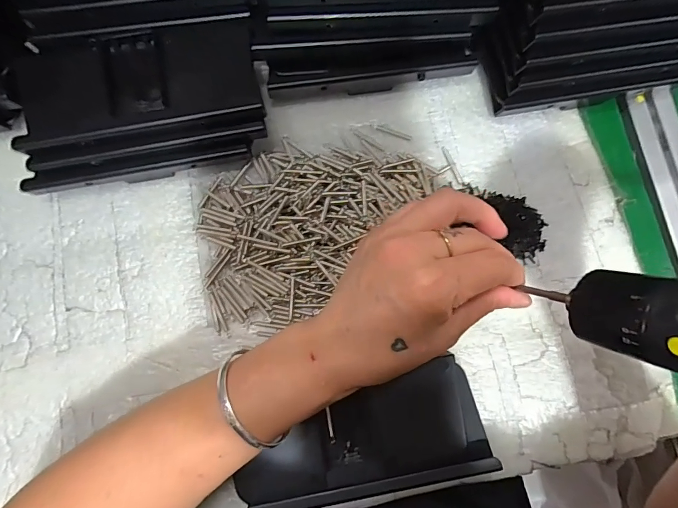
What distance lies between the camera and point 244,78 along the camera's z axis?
0.989 feet

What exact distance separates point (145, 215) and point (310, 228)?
137mm

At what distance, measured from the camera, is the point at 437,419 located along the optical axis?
0.861 ft

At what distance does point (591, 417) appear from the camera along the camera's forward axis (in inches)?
10.96

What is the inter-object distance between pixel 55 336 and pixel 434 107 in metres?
0.348

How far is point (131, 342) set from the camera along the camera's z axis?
294 millimetres

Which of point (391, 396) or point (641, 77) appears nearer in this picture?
point (391, 396)

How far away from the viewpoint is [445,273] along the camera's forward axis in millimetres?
174

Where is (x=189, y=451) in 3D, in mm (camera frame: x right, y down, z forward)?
(-76, 100, 197)

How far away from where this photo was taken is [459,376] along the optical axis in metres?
0.275

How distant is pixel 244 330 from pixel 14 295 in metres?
0.177

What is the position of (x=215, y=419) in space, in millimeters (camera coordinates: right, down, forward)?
(-63, 85, 200)

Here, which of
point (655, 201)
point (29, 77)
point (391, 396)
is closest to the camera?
point (391, 396)

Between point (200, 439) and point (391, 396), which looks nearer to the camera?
point (200, 439)

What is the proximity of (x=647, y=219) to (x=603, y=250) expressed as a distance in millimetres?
55

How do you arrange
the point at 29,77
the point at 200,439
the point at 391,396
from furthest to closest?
the point at 29,77 → the point at 391,396 → the point at 200,439

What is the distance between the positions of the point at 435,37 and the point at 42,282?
0.356 meters

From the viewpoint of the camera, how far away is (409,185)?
30.9 cm

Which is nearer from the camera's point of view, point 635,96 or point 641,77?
point 641,77

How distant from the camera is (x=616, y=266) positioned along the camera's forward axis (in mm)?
305

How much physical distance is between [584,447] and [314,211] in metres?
0.261

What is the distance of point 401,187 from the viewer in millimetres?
307

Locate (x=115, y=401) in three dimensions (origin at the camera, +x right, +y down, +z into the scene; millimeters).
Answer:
(-164, 108, 287)
